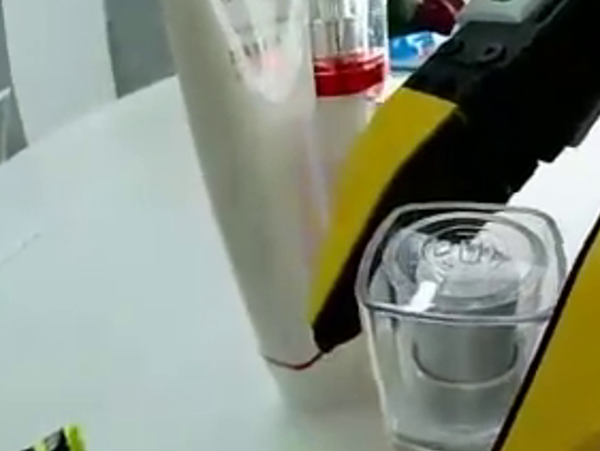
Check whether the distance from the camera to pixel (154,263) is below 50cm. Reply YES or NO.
YES

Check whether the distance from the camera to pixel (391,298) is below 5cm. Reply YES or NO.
NO

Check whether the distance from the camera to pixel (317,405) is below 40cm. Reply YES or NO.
YES

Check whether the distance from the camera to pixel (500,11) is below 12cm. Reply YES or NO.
YES

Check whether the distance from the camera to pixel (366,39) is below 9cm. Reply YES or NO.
NO

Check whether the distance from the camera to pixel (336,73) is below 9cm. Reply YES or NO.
NO

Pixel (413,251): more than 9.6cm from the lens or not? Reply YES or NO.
NO

